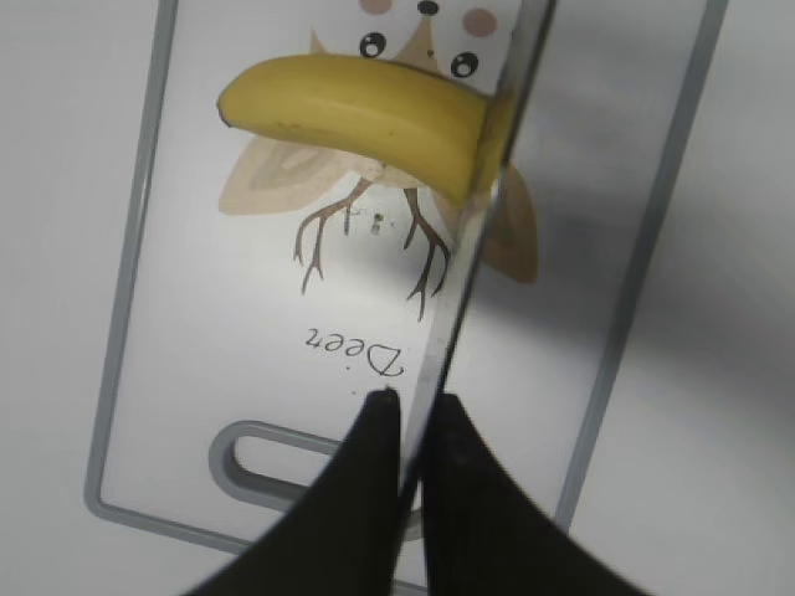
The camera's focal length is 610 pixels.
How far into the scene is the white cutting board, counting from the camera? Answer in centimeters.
Roughly 27 centimeters from the viewpoint.
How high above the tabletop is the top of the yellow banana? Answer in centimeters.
Its top is 4 centimeters up.
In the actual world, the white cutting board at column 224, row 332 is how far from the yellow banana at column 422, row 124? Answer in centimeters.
13 centimeters
